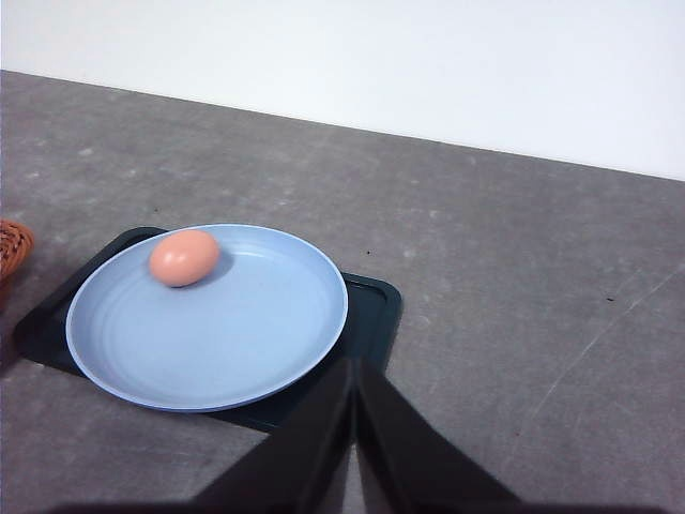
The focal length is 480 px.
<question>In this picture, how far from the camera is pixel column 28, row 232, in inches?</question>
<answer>Estimated at 14.5 in.</answer>
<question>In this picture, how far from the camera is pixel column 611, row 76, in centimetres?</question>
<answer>Close to 59.9 cm.</answer>
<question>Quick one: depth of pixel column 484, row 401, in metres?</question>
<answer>The camera is 0.348 m from pixel column 484, row 401.</answer>
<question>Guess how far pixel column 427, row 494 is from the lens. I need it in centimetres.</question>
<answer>Somewhere near 6.7 cm.</answer>
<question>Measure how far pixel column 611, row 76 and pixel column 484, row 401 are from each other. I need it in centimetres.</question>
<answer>About 46.8 cm.</answer>
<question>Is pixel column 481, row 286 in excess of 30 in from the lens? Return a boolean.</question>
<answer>false</answer>
